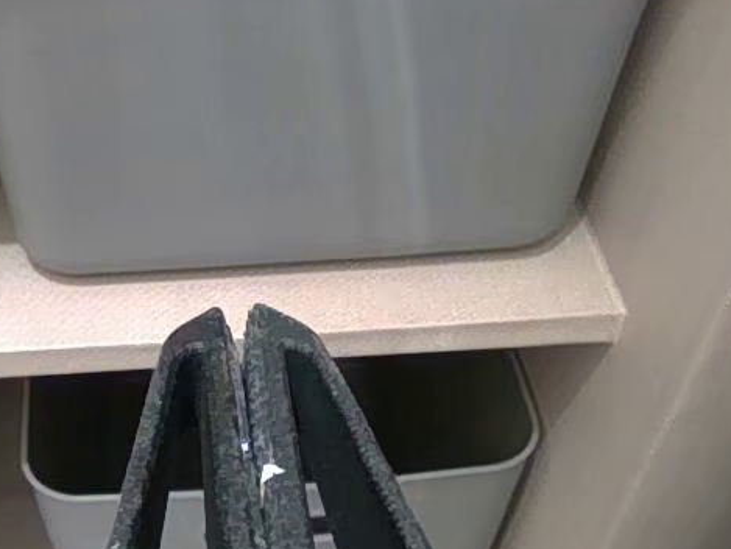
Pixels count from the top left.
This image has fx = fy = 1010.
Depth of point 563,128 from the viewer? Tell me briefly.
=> Somewhere near 15.4 inches.
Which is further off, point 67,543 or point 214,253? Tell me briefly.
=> Point 67,543 is the farther one.
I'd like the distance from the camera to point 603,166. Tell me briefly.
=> Around 17.0 inches.
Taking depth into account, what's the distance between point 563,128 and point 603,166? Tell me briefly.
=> About 1.9 inches apart.
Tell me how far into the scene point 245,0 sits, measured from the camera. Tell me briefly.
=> I'd say 12.8 inches.
